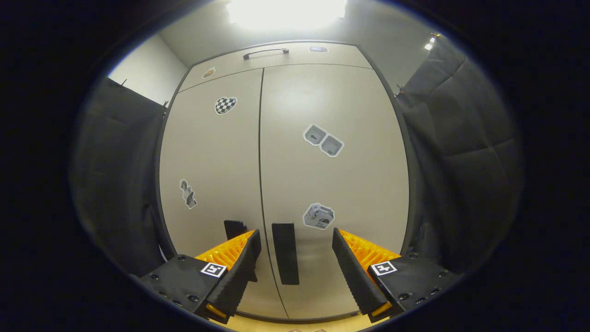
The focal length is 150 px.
Input: Pick the nearer of pixel (280, 250) and pixel (197, 154).
Output: pixel (280, 250)
Input: What depth would a depth sensor at the camera report for pixel (258, 269)? Report lengths in cm. No need to be exact. Leave out the unit.
Output: 20
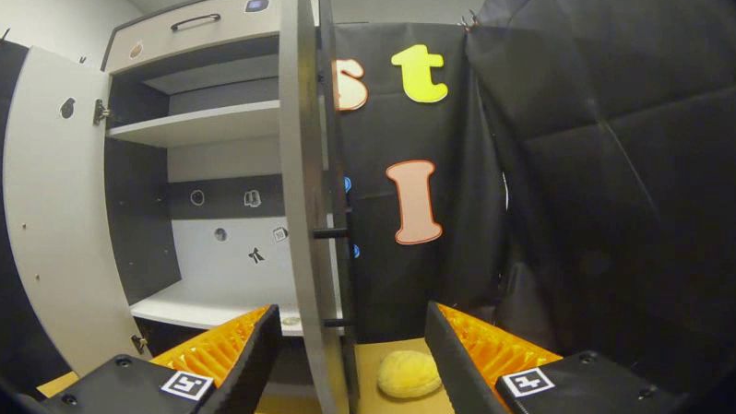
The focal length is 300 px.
Input: Pick the nearer of pixel (224, 206) and pixel (327, 60).
Output: pixel (327, 60)
Input: What depth would a depth sensor at the camera report for pixel (210, 287)? Report lengths in cm. No need to be exact. Leave out the unit.
Output: 65
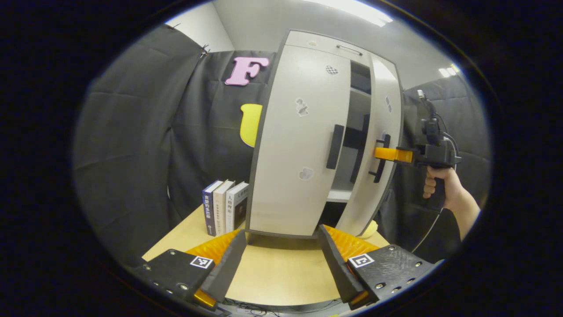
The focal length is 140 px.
Input: Pick the nearer of pixel (211, 220) and pixel (201, 75).
Output: pixel (211, 220)
Input: What depth would a depth sensor at the camera report for pixel (237, 236)? Report lengths in cm. No need to be exact. Leave out the unit.
Output: 12
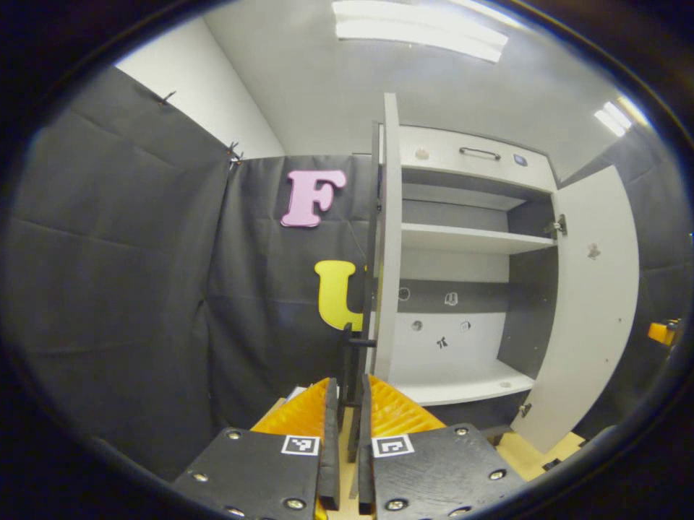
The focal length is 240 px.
Input: Pick the nearer of pixel (514, 406) and pixel (367, 118).
Output: pixel (514, 406)
Input: What depth would a depth sensor at the camera report for pixel (227, 117)? Report lengths in cm. No need to be exact. Leave out the unit.
Output: 134
